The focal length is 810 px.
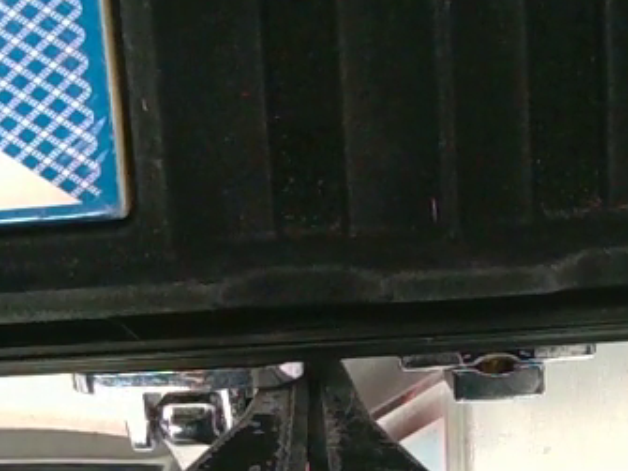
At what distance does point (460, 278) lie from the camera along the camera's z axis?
0.106 m

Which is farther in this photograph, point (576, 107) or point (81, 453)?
point (81, 453)

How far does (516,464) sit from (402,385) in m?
0.027

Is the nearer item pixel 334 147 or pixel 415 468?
pixel 415 468

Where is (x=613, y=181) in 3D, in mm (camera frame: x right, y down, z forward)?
(48, -9, 131)

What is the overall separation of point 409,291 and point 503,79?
0.139 ft

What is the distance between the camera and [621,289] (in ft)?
0.365

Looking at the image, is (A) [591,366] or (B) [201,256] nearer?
(B) [201,256]

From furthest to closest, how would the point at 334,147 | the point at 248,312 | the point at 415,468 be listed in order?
1. the point at 334,147
2. the point at 248,312
3. the point at 415,468

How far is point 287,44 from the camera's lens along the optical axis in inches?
5.20

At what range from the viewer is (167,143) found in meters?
0.122

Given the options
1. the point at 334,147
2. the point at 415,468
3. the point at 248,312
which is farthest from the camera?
the point at 334,147

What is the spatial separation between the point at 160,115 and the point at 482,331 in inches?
2.22

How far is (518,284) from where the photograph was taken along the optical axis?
0.106 m

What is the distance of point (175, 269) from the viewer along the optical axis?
0.376ft

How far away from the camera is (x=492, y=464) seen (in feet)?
0.494

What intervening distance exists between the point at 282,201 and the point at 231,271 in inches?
0.93

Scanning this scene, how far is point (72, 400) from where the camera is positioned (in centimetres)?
15.4

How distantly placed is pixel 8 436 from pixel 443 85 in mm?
106

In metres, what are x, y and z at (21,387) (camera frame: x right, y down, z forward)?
(-0.056, 0.029, 0.154)

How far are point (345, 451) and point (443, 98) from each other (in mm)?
53

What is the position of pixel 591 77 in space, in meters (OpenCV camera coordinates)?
(0.044, -0.025, 0.130)

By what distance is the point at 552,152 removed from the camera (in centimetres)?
13.0
